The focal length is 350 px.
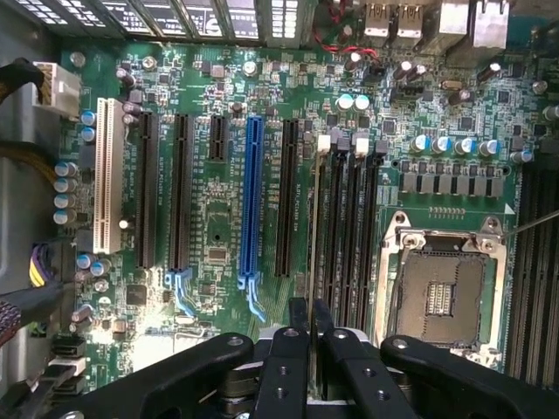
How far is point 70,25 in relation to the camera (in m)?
0.183

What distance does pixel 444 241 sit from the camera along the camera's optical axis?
0.666 ft

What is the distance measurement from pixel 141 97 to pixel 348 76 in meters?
0.120

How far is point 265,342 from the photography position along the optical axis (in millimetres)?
113

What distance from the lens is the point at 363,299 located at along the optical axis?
0.202 m

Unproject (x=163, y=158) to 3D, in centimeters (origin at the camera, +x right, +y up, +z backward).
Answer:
(-6.7, 3.2, -20.0)

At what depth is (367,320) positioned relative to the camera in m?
0.204

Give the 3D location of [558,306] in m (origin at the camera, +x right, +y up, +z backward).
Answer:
(0.168, -0.056, -0.204)

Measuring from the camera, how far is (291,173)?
0.193 m

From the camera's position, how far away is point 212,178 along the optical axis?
20.1 centimetres

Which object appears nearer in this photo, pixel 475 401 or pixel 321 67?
pixel 475 401

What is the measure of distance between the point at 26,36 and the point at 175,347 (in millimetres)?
189

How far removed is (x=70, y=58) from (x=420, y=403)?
0.775ft

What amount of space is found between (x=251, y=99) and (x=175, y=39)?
55 mm

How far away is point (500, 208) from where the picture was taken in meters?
0.203
